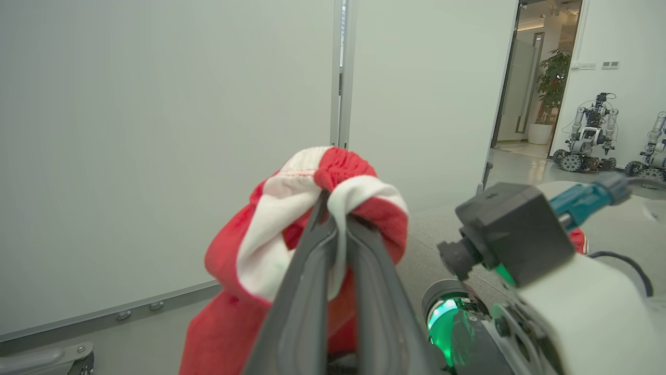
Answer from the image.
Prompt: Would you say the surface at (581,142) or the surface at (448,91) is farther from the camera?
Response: The surface at (581,142)

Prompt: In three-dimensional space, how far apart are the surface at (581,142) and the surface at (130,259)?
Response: Around 4269mm

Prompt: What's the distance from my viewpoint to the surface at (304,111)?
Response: Around 821mm

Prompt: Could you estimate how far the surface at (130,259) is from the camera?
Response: Around 673mm

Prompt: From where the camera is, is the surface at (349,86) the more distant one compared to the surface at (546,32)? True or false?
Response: False

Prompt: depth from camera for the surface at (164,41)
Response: Around 585mm

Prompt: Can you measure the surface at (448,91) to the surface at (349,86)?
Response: Around 527mm

